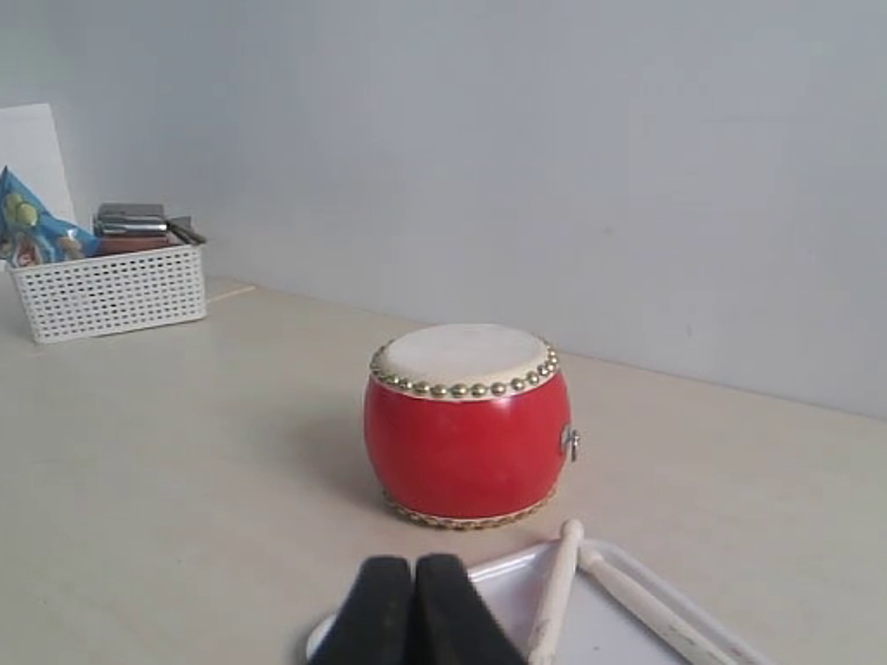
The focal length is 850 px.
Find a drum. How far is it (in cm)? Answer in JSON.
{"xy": [470, 437], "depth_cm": 51.7}
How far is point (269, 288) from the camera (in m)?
1.144
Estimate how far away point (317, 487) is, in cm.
62.5
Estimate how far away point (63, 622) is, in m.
0.496
